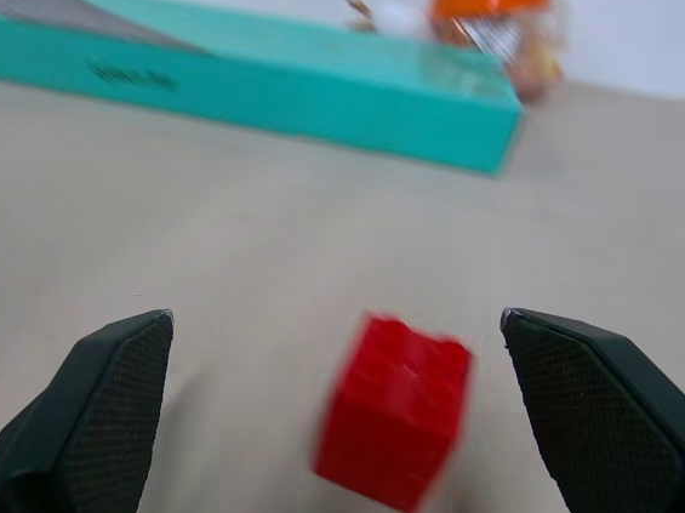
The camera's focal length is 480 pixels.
Prompt: Could you tell me whether the red cube @ <394, 410> would fit into a gap 4.1 centimeters wide? Answer yes or no.
Response: yes

Prompt: Guess the length of the red cube @ <394, 410>. Answer in centimetres. Just the number.
Response: 4.3

Prompt: How far away does the red cube @ <394, 410> sit from the point where this was shot? Answer in centimetres. Just the number.
Response: 10.1

